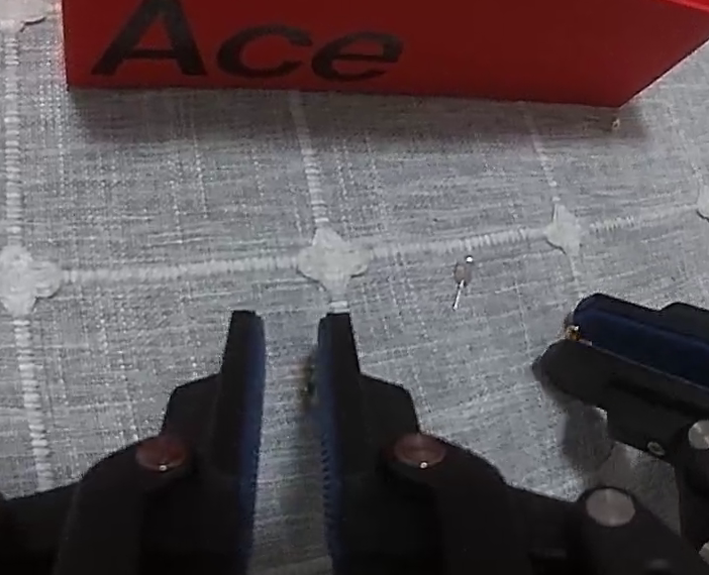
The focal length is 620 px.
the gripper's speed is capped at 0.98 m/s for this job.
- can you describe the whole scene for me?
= a black gripper with its jaws open is pointing across a light grey cloth with white stitching. a second black gripper comes in from the right, and a small shiny pin-like piece lies on the cloth. at the top there's a red box with dark lettering on it.
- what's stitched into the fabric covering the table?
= white grid lines with flower-like shapes
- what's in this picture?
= black gripper jaws with blue pads reach over a pale grey cloth with a tiny pin-like metal piece on it and a red box at the back.
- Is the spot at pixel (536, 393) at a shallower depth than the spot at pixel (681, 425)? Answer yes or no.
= no
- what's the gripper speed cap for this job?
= the speed cap is 0.98 m/s.
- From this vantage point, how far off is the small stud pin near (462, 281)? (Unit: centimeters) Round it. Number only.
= 16
